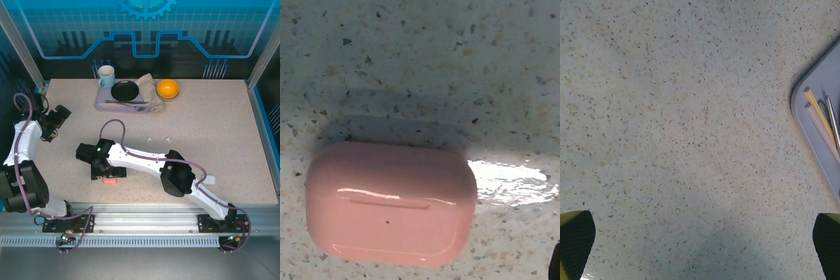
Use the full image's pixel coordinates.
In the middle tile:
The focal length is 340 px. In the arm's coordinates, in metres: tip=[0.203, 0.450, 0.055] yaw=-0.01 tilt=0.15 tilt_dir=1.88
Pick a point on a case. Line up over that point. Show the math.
Case: pixel (391, 203)
Going straight down, the gripper lands at: (405, 213)
Gap right in the picture: about -0.004 m
Gap up in the picture: about 0.004 m
Picture right, in the arm's axes = (cos(yaw), sin(yaw)) = (cos(-0.01), sin(-0.01)) = (1.000, -0.010)
Picture up, in the arm's axes = (-sin(yaw), cos(yaw)) = (0.010, 1.000)
Move = gap right * picture right + gap up * picture up = -0.004 * (1.000, -0.010) + 0.004 * (0.010, 1.000) = (-0.004, 0.004) m
Goal = tip + move = (0.203, 0.450) + (-0.004, 0.004) = (0.199, 0.454) m
Distance to move = sqrt((-0.004)^2 + 0.004^2) = 0.006 m
Lined up to begin with (within 0.02 m)? 0.006 < 0.02, so yes
